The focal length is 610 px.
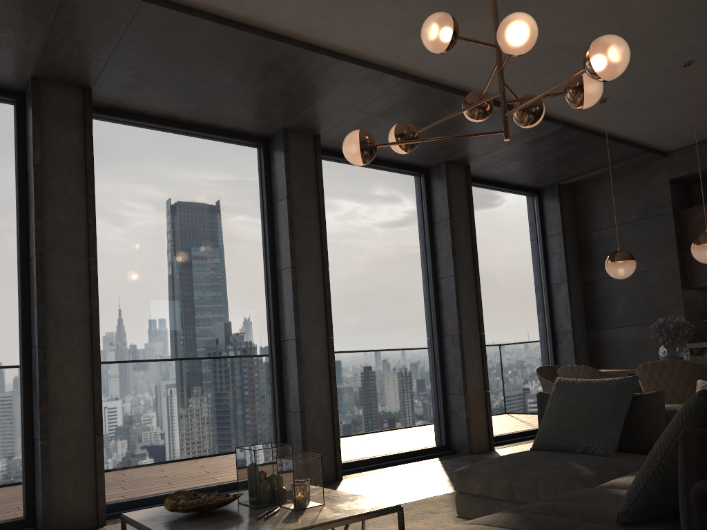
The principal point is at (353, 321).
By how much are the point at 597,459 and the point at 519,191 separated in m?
4.98

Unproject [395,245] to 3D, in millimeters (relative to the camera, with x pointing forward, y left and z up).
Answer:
(6188, -431, 767)

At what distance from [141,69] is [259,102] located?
36.4 inches

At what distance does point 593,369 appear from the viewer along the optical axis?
434 centimetres

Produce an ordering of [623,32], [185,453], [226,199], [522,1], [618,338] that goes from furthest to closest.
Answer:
[618,338] → [226,199] → [185,453] → [623,32] → [522,1]

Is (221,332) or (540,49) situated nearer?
(540,49)

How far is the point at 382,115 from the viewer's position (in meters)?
5.08

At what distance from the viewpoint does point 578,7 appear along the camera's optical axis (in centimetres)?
380

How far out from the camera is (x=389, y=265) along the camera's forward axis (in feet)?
20.1

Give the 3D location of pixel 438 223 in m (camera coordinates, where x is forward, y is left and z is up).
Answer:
(6.39, -0.89, 1.02)

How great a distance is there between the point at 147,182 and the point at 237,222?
0.79 metres

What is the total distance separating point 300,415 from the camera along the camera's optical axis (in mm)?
4983

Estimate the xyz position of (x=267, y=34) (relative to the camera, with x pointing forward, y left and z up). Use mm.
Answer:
(3806, 537, 1786)

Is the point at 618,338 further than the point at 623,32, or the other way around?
the point at 618,338

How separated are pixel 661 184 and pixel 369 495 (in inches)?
193

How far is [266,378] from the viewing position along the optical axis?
5.18m

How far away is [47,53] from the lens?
3807mm

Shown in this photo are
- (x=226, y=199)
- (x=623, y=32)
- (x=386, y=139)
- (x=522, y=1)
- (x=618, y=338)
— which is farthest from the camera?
(x=618, y=338)

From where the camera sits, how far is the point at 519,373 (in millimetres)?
7096

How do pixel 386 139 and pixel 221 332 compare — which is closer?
pixel 221 332

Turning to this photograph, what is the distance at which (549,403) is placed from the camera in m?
3.56

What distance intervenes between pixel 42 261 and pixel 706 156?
20.8ft

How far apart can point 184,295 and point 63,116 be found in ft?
4.96
